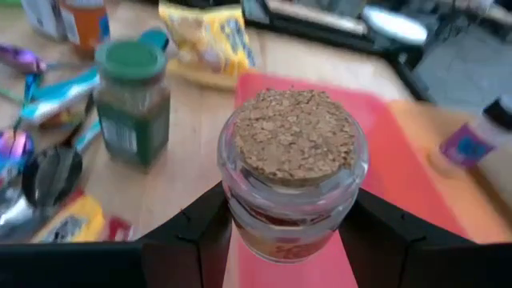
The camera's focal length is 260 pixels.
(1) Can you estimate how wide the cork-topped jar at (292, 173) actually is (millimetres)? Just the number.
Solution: 40
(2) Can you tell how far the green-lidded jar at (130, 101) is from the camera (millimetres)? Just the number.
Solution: 181
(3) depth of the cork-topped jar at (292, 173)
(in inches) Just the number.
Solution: 2.4
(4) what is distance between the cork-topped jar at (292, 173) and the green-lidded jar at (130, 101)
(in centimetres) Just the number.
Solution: 15.9
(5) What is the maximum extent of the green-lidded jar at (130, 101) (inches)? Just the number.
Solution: 4.2
